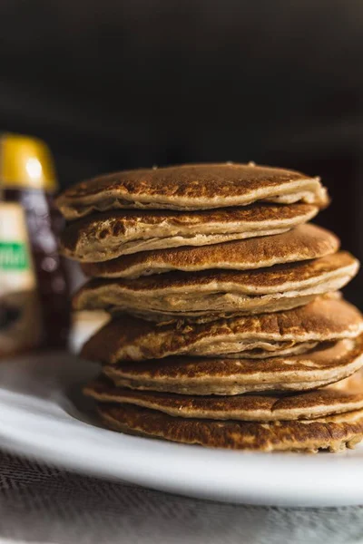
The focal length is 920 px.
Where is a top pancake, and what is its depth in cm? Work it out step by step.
Position in the image: (190, 188)
Endpoints: (56, 201), (320, 185)
Size in pixels = sqrt((320 - 56)**2 + (201 - 185)**2) = 264 px
Actual size ~ 10.6 cm
Depth = focal length * actual size / size in pixels = 920 * 10.6 / 264 = 36.9 cm
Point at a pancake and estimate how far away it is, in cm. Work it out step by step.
Position in the image: (218, 289)
Endpoints: (73, 306), (357, 270)
Size in pixels = sqrt((357 - 73)**2 + (306 - 270)**2) = 286 px
Actual size ~ 11.3 cm
Depth = focal length * actual size / size in pixels = 920 * 11.3 / 286 = 36.3 cm
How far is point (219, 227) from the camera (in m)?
0.356
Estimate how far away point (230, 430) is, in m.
0.348
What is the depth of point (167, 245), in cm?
35.9
